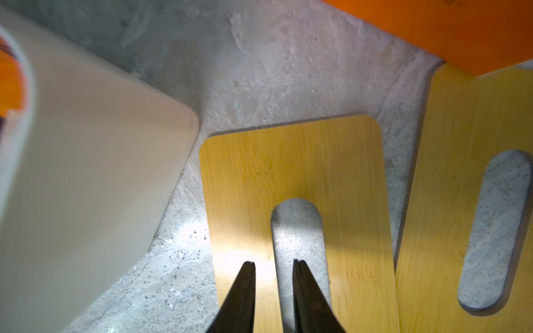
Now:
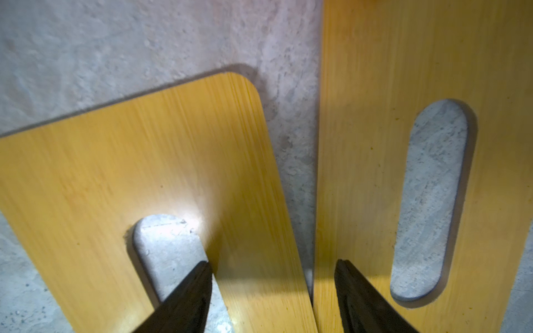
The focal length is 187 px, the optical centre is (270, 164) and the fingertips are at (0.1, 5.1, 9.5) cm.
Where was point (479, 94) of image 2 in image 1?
out of view
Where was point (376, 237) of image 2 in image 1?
[450, 246]
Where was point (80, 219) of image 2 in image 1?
[247, 193]
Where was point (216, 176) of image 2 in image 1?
[343, 178]
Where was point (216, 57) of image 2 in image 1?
[353, 103]
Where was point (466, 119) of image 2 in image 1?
[530, 166]
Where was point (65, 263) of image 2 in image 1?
[226, 222]
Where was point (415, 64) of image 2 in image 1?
[495, 122]
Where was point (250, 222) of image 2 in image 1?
[360, 214]
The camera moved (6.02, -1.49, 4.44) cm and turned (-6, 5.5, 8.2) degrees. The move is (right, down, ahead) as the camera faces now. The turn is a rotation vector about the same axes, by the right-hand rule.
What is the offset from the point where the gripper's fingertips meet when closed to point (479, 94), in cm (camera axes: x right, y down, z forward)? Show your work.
Match in image 1: out of view, so can't triangulate
Depth ≈ 8.9 cm
Right of the camera ≈ 10.0 cm
Down from the camera ≈ -3.1 cm
From the fingertips = (right, down, depth) - fingertips = (10.0, -3.1, 8.9) - (0.1, 5.1, 9.5) = (9.9, -8.2, -0.6) cm
Between the fingers? no
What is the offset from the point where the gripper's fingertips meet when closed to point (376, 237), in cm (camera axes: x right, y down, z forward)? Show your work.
Match in image 1: (450, 246)
Lens distortion: small
With the camera's turn undone = (450, 246) rotated by (6, -5.5, -8.2) degrees = (421, 196)
Shift in x = 421 - 376 = 45 px
Pixels from centre = 421 - 270 = 151 px
Depth = (focal length * move right - pixels from centre * move ahead) / shift = (187 * 6.02 - 151 * 4.44) / 45 = (1125.74 - 670.44) / 45 = 455.3 / 45 = 10.1 cm
Right of the camera ≈ 5.6 cm
Down from the camera ≈ 3.7 cm
From the fingertips = (right, down, depth) - fingertips = (5.6, 3.7, 10.1) - (0.1, 5.1, 9.5) = (5.5, -1.4, 0.6) cm
Between the fingers? no
